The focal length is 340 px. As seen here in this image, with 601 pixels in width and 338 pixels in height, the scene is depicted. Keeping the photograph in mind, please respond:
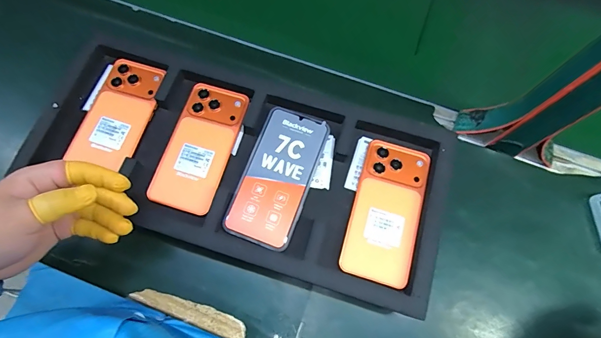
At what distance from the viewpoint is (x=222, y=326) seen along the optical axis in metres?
0.384

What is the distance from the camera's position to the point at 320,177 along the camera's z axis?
16.03 inches

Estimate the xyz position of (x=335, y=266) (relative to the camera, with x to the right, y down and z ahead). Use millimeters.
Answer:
(37, 106, 362)

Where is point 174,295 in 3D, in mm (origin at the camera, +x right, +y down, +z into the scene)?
(-154, 153, 393)

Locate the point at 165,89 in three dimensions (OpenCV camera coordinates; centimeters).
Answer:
(-17.0, -9.9, 41.3)

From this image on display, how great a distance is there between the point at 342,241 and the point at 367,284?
0.051 m

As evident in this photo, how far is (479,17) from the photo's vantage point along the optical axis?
601 millimetres

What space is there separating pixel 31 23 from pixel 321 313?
2.139ft

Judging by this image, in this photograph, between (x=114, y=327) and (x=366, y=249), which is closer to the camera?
(x=114, y=327)

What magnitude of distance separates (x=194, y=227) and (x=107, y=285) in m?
0.144

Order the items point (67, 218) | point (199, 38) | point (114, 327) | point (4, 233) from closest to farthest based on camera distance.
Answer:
point (4, 233)
point (114, 327)
point (67, 218)
point (199, 38)

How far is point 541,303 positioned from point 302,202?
325mm

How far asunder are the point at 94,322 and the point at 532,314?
0.490m

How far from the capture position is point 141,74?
1.380 ft

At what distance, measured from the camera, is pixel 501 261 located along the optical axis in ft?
1.415

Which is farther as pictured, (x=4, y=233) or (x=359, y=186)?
(x=359, y=186)

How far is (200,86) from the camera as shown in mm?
421

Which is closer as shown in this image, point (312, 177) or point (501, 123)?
point (312, 177)

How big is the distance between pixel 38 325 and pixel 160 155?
0.205m

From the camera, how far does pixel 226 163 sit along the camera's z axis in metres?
0.399

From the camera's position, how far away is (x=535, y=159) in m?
0.483

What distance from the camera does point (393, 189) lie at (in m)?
0.400

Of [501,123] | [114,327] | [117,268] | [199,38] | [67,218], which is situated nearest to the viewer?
[114,327]
